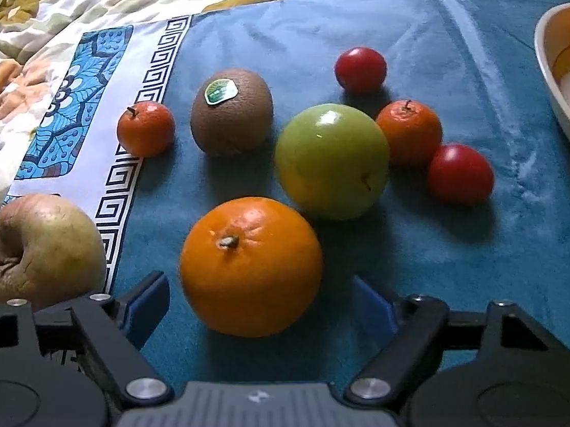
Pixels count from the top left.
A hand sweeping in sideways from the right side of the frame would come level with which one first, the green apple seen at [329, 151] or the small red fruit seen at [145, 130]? The green apple.
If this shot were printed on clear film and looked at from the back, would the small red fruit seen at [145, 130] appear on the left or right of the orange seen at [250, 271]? Right.
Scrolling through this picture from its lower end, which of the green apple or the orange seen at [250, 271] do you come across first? The orange.
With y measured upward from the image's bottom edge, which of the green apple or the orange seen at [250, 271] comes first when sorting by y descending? The green apple.
